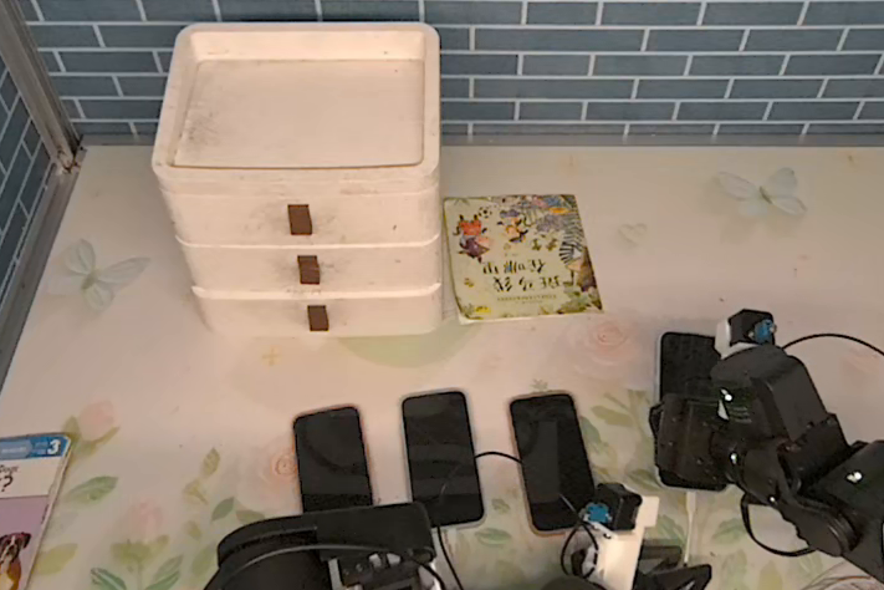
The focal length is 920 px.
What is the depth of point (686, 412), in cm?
77.3
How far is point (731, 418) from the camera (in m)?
0.68
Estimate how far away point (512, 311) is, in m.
1.05
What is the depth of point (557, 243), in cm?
112.3
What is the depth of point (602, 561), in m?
0.75
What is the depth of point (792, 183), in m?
1.20
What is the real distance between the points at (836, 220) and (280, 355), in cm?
70.6
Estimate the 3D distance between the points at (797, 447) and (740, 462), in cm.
8.2
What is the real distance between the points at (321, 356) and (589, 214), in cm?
38.4
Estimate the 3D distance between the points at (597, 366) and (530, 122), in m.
0.38
